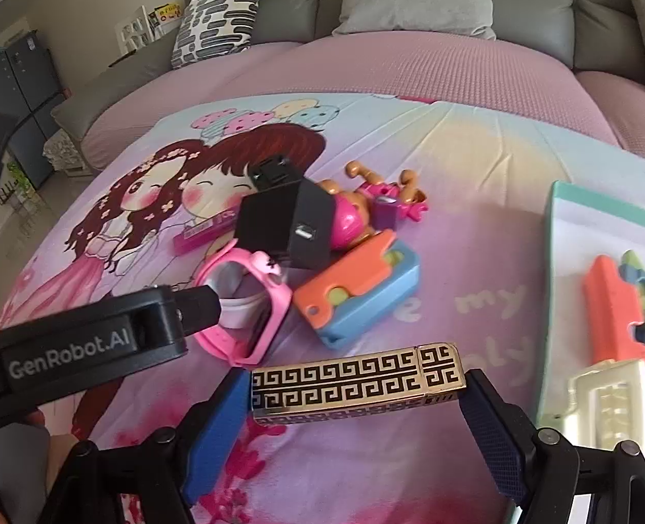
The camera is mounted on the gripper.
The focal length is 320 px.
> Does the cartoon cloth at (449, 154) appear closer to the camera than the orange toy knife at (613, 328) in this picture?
no
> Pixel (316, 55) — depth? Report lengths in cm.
It's roughly 56.0cm from the lens.
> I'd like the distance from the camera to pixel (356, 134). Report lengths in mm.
Roughly 283mm from the viewpoint.
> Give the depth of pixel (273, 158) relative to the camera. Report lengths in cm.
24.4cm or so.
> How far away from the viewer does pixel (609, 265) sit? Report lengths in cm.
12.2cm or so.
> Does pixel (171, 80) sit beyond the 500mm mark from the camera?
yes
